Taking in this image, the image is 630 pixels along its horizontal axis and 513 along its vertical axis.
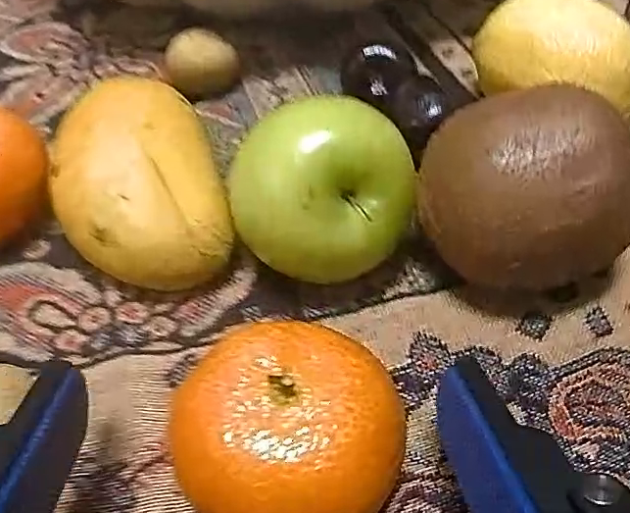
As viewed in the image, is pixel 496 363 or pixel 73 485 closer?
pixel 73 485

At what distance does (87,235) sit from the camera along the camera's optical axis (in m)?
0.148

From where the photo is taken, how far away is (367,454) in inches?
4.11

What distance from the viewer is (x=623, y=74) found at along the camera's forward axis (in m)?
0.163

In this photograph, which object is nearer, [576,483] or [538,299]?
[576,483]

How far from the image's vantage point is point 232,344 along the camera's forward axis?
11.4 cm

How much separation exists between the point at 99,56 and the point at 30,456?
0.654 ft

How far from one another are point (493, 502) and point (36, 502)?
7.2 cm

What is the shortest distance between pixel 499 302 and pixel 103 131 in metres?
0.118

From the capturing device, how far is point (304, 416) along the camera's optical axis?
0.103 metres

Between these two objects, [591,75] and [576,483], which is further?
[591,75]

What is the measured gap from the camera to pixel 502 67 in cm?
18.1

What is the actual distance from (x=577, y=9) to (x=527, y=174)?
76 millimetres

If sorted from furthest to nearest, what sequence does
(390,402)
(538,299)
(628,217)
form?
(538,299), (628,217), (390,402)

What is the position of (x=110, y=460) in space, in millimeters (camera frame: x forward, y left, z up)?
(130, 47, -48)

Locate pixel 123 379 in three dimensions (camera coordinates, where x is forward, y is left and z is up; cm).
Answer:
(14.3, 4.7, -3.1)

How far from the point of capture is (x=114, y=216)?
0.146 meters

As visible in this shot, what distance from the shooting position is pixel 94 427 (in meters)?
0.135

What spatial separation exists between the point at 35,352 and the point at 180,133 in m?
0.072

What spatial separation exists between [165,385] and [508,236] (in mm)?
90

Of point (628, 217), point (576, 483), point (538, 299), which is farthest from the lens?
point (538, 299)

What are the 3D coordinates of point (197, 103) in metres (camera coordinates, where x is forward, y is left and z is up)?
(0.217, 0.044, 0.057)

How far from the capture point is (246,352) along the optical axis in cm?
11.2
